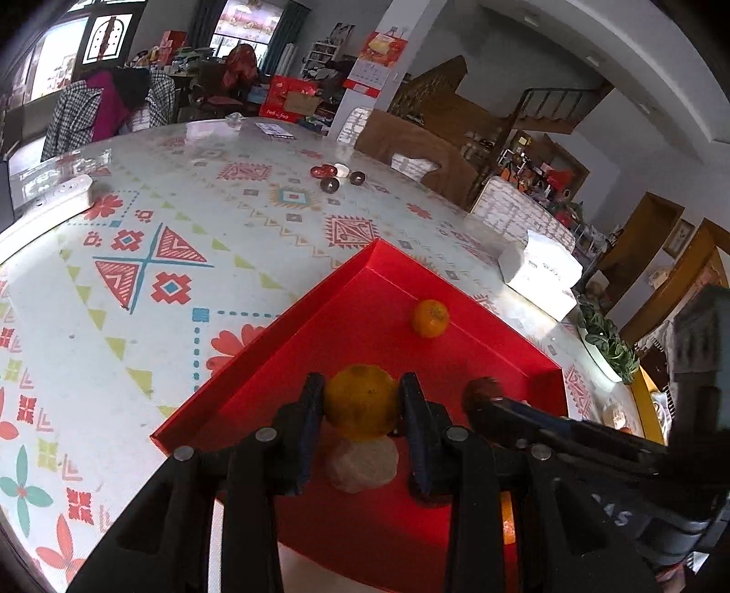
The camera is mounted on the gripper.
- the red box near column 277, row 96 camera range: 1935mm
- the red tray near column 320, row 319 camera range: 196mm
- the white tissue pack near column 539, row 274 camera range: 369mm
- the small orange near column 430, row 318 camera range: 211mm
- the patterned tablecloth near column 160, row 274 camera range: 165mm
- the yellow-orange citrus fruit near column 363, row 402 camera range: 104mm
